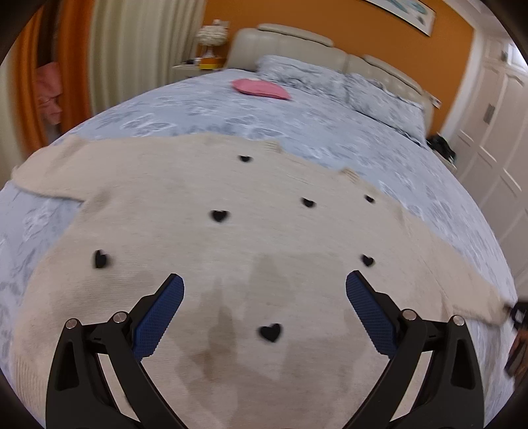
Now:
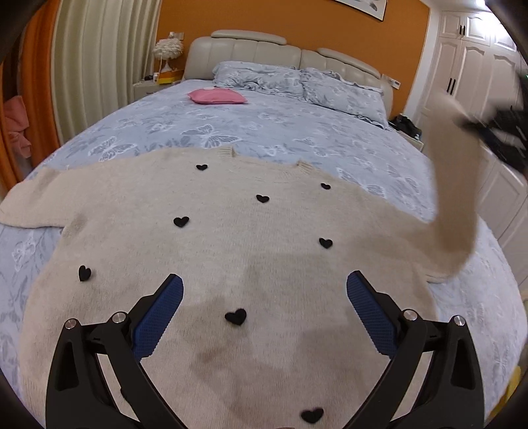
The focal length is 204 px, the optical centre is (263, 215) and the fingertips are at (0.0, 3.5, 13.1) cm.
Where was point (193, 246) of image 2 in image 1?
[231, 244]
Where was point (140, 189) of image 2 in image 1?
[176, 172]
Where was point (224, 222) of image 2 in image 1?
[266, 222]
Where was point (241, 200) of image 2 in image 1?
[286, 200]
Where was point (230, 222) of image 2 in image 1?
[272, 224]
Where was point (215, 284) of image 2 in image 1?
[252, 292]
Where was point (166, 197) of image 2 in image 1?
[204, 185]
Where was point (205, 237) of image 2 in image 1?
[245, 237]
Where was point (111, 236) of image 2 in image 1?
[136, 220]
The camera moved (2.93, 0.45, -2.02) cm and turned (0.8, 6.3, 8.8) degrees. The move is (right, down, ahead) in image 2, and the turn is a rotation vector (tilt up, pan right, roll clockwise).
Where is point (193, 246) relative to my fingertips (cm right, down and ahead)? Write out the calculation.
Match in image 1: (231, 244)
Lens distortion: too large to triangulate
Estimated depth ≈ 21.8 cm
Right of the camera ≈ -7.9 cm
Down from the camera ≈ 3.5 cm
From the fingertips = (right, down, depth) − fingertips = (-7.9, 3.5, 21.8) − (0.0, 3.5, 13.1) = (-7.9, 0.0, 8.7) cm
Between the fingers? no
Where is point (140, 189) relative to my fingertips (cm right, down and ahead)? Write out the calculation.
Match in image 1: (176, 172)
Lens distortion: too large to triangulate
Estimated depth ≈ 27.9 cm
Right of the camera ≈ -19.4 cm
Down from the camera ≈ -4.1 cm
From the fingertips = (right, down, depth) − fingertips = (-19.4, -4.1, 27.9) − (0.0, 3.5, 13.1) = (-19.4, -7.6, 14.8) cm
Between the fingers? no
